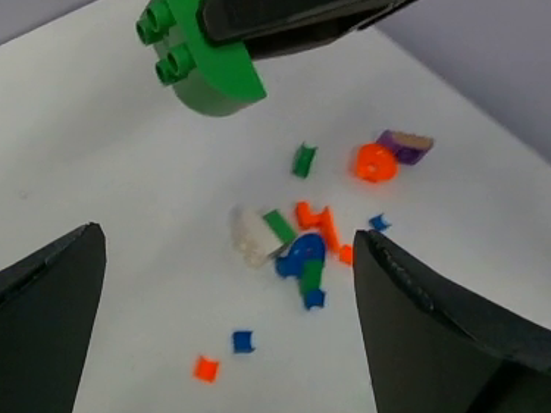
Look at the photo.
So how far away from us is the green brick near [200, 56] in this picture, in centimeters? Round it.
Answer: About 18 cm from the camera.
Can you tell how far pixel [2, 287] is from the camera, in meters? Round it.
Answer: It's about 0.10 m away.
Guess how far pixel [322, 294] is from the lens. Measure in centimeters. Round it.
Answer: Estimated at 52 cm.
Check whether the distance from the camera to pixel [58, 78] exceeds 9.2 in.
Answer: Yes
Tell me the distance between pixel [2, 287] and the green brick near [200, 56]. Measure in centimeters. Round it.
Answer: Estimated: 11 cm.
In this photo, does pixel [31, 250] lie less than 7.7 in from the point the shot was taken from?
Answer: No
